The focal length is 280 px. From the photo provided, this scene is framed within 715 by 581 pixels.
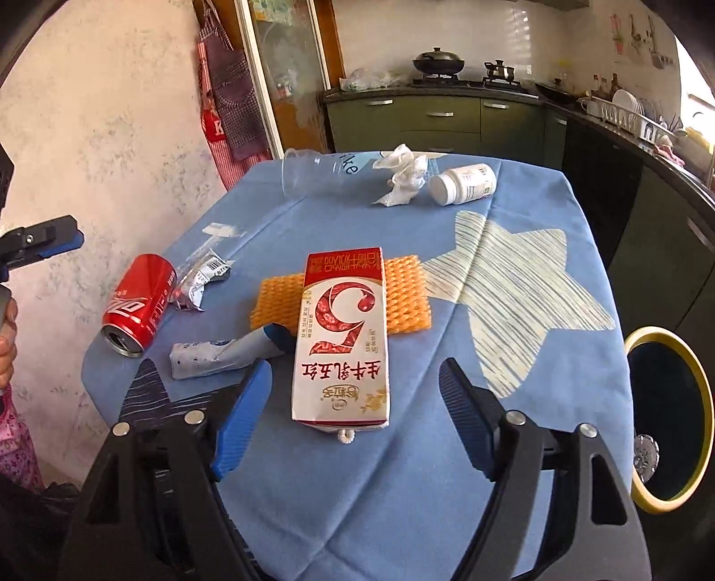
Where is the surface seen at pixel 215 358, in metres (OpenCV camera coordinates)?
(-0.105, 0.050, 0.185)

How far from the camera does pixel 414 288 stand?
0.671 ft

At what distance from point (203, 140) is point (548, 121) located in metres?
1.705

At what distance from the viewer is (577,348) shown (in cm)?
16.0

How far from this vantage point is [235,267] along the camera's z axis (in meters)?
0.302

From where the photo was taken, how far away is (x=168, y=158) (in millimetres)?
782

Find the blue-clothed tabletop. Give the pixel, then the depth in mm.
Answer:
(527, 402), 145 mm

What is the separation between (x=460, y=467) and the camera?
128mm

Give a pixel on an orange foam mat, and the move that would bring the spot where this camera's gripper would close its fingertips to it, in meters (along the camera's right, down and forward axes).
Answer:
[402, 291], offset (0.035, -0.038, 0.075)

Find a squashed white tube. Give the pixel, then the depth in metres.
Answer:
(214, 357), 0.185 metres

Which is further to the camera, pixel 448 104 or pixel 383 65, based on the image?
pixel 383 65

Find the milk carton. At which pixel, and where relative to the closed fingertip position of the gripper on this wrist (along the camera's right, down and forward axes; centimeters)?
(341,344), offset (-0.8, -0.8, 2.2)

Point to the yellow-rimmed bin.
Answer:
(670,429)

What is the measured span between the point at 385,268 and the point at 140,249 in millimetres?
963

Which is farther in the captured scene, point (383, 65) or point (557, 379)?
point (383, 65)

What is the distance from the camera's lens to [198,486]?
0.043 m

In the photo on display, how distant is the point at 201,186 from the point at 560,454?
4.159 feet

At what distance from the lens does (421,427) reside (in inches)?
5.92

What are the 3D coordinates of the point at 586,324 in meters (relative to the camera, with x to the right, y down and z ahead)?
(0.198, 0.027, 0.172)

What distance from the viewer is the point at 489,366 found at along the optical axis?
0.558 feet

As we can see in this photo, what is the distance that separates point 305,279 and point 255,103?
3.574ft

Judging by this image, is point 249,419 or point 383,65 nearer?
point 249,419
